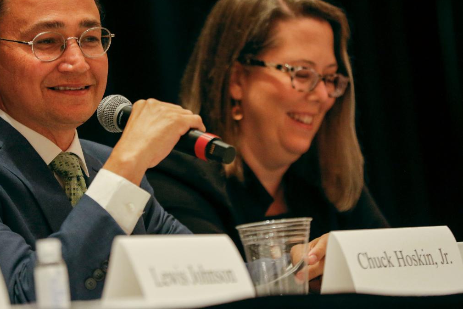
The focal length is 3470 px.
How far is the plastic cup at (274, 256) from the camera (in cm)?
433.0
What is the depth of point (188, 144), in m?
4.518
